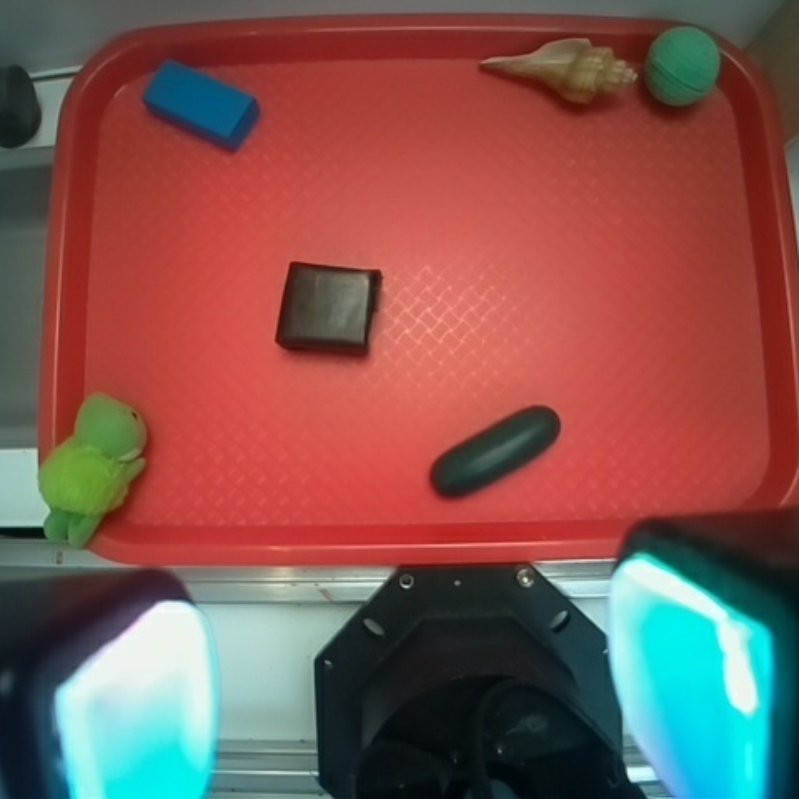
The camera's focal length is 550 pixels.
<question>How wide is the blue block from the gripper's point of view in centimetres? Digits only.</question>
<answer>3.3</answer>
<question>What's the depth of the blue block in this frame in centimetres? Digits only.</question>
<answer>29.7</answer>
